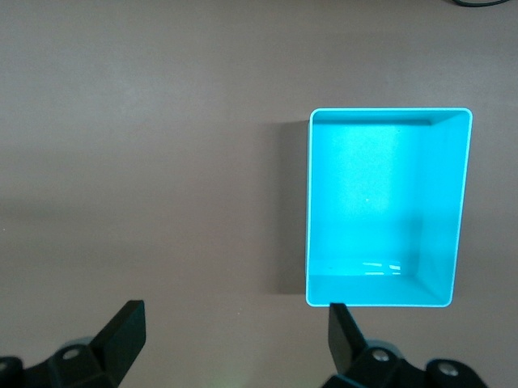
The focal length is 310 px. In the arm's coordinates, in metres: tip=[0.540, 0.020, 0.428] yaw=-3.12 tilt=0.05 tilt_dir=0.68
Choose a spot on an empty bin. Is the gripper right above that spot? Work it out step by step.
Empty bin: pixel (388, 301)
Spot straight below the gripper: (262, 192)
Error right in the picture ≈ 0.210 m
Error up in the picture ≈ -0.170 m
Picture right, in the arm's axes = (cos(yaw), sin(yaw)) = (cos(-3.12), sin(-3.12)) = (-1.000, -0.022)
Picture up, in the arm's axes = (-sin(yaw), cos(yaw)) = (0.022, -1.000)
Move = error right × picture right + error up × picture up = 0.210 × (-1.000, -0.022) + (-0.170) × (0.022, -1.000) = (-0.214, 0.165) m
Goal = tip + move = (0.540, 0.020) + (-0.214, 0.165) = (0.326, 0.185) m
Distance to move = √((-0.214)² + 0.165²) = 0.270 m
Lined up (within 0.02 m)? 0.270 ≥ 0.02, so no
